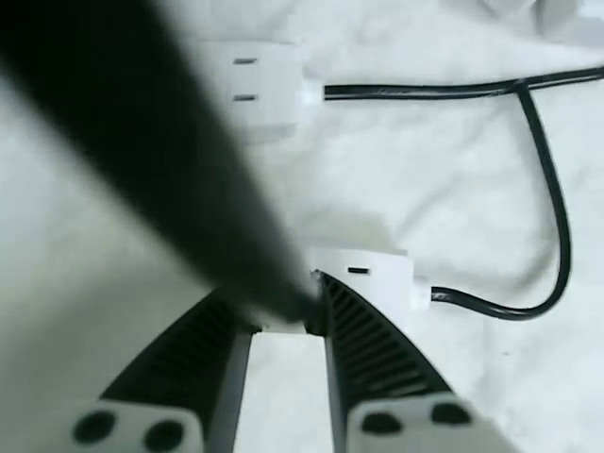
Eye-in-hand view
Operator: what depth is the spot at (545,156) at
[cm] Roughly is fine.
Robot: Depth: 16cm.
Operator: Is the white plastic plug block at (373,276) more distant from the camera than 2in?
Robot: yes
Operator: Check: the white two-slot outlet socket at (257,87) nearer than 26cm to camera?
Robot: yes
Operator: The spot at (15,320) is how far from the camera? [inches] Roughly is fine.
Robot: Around 6in.
